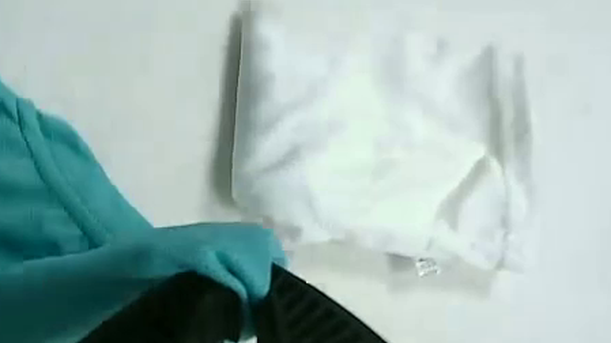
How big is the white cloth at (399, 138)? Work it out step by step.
Actual span ≈ 15.6 cm
Endpoints: (235, 122), (530, 152)
Span in the image = √((530 - 235)² + (152 - 122)²) = 297 px
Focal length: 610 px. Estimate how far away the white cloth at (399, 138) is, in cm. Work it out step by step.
Depth = focal length · actual span / span in the image = 610 · 15.6 / 297 = 32.0 cm
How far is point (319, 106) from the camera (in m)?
0.303
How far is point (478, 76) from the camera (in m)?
0.342
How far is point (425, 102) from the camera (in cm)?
32.8
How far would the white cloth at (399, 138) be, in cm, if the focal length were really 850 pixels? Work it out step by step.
Depth = focal length · actual span / span in the image = 850 · 15.6 / 297 = 44.6 cm
